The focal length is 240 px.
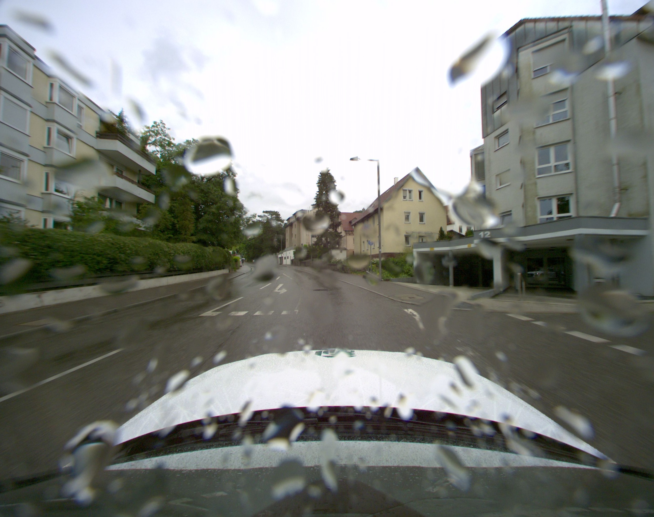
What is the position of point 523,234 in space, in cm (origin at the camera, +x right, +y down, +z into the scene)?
(907, -104, 1158)

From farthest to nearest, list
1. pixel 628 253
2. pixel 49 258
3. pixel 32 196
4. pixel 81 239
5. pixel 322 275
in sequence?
1. pixel 322 275
2. pixel 32 196
3. pixel 628 253
4. pixel 81 239
5. pixel 49 258

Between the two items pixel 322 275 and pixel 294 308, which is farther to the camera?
pixel 322 275

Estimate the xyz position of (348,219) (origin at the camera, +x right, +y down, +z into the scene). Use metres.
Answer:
(3.49, -7.87, 51.79)

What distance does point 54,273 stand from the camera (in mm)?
7723

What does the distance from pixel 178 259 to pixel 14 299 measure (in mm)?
8062

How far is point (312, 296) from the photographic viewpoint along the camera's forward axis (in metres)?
10.2

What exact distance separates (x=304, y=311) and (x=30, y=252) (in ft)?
26.0

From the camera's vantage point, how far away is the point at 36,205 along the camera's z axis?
14.1 meters

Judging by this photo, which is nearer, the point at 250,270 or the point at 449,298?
the point at 449,298

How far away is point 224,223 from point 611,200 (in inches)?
1090

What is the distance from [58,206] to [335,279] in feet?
59.2

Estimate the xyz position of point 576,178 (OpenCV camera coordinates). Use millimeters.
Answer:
(12234, -3864, 12244)

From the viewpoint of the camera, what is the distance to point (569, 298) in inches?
419

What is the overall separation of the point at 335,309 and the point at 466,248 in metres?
11.9

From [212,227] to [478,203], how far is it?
24122 mm

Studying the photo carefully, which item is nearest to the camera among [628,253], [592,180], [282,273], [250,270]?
[628,253]

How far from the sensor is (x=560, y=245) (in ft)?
41.1

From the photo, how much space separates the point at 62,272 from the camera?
7978 mm

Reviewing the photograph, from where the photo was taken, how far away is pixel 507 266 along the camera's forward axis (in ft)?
47.2

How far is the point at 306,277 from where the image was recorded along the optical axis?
21.5m

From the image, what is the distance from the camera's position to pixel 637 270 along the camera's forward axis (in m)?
10.2

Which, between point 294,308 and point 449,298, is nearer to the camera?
point 294,308
